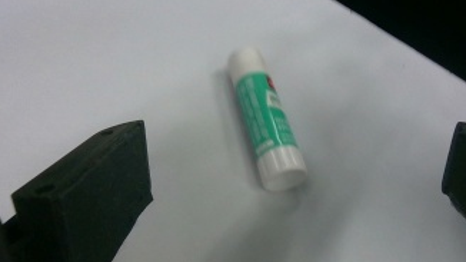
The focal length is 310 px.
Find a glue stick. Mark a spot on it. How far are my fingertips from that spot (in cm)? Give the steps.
Where the fingertips would meet: pixel (293, 142), depth ≈ 11.4 cm
Glue stick: pixel (266, 118), depth ≈ 17.5 cm
Forward = object depth − fingertip depth = 17.5 − 11.4 = 6.1 cm
Right of the fingertips ≈ -1.0 cm
Down from the fingertips ≈ -1.0 cm
Straight-line distance = √(forward² + right² + down²) = √(6.1² + (-1.0)² + (-1.0)²) = 6.3 cm
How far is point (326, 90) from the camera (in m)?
0.245
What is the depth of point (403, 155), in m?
0.225
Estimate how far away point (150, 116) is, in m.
0.181
